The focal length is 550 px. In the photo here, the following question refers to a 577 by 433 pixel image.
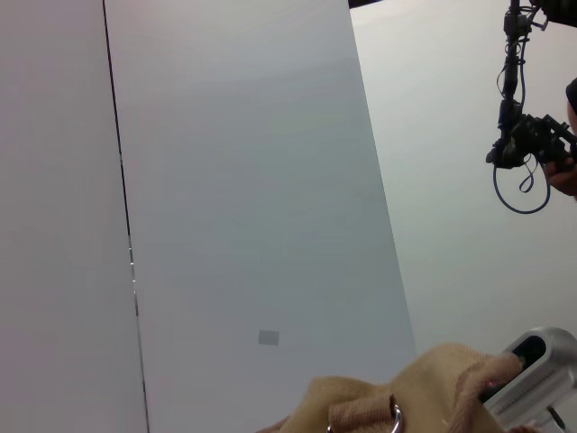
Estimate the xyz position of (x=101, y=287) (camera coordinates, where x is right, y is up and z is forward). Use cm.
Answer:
(-26.0, -9.8, 79.4)

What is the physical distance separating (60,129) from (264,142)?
0.30 meters

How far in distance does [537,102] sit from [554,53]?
19.5 cm

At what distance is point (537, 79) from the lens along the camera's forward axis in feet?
6.68

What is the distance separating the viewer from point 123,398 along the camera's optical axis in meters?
0.79

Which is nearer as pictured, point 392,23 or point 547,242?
point 547,242

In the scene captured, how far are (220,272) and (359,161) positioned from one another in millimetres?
277

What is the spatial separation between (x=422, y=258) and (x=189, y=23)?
1.41m

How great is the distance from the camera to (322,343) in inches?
31.91

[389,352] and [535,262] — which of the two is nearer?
[389,352]

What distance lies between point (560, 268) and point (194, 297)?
156.8 centimetres

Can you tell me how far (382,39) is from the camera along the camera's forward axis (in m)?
2.33

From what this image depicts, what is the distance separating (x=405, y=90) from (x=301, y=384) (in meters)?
1.69

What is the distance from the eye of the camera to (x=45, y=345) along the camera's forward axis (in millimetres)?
654

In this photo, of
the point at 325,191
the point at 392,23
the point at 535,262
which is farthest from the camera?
the point at 392,23

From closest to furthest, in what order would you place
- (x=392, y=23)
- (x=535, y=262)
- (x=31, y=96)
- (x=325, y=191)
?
(x=31, y=96) → (x=325, y=191) → (x=535, y=262) → (x=392, y=23)

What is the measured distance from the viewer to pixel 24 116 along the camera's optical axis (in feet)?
2.29

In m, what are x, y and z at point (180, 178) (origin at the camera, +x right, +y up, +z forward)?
(-0.166, 0.067, 0.896)

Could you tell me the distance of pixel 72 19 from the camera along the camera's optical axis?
0.86m

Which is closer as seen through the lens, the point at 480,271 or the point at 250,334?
the point at 250,334

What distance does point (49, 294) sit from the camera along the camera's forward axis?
0.68 m

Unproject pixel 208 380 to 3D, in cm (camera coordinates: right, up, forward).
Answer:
(-11.1, -24.3, 82.9)

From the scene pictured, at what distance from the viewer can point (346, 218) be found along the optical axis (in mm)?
837
